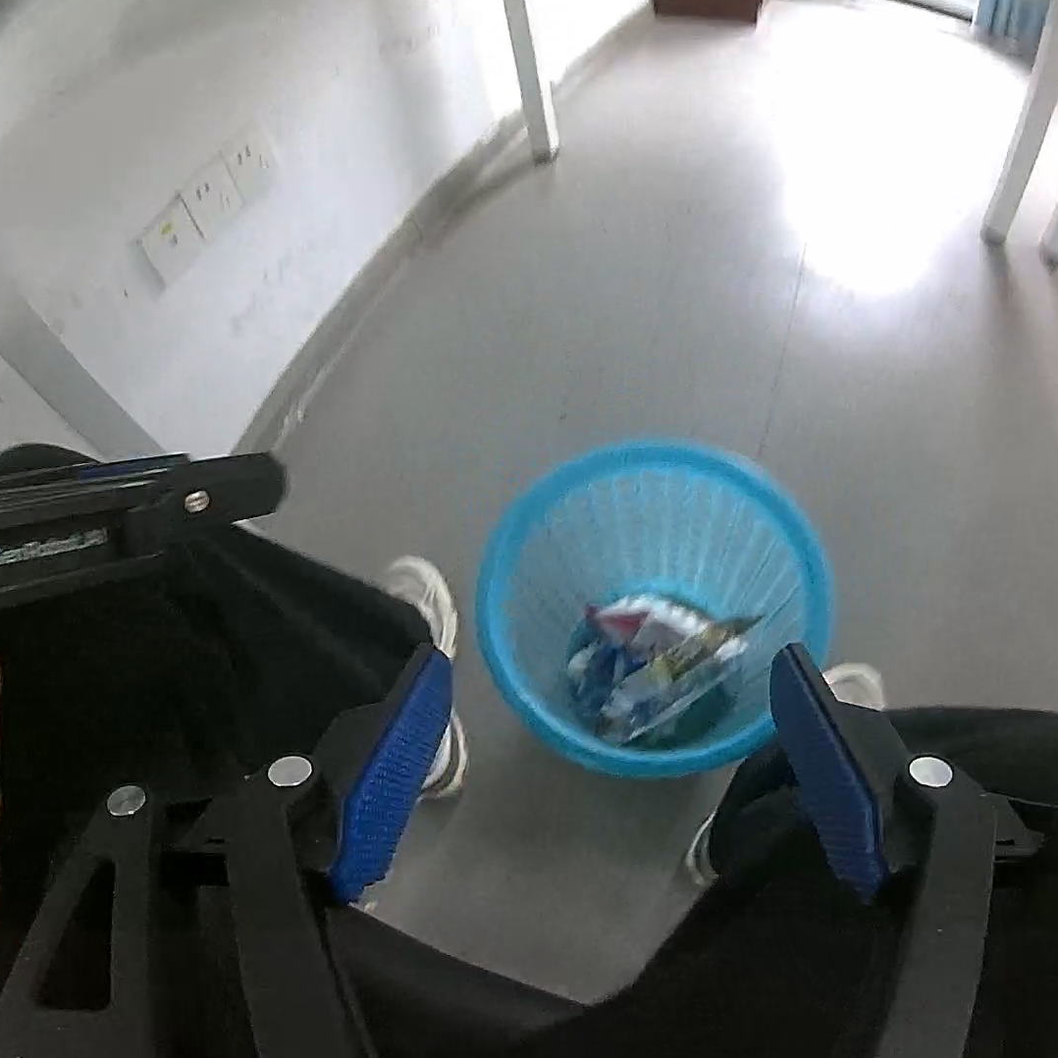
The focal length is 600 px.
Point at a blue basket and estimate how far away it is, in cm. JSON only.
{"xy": [693, 525], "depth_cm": 56.5}
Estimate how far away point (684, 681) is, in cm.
53.1
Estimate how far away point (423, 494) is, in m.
0.777
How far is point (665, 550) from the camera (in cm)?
61.5
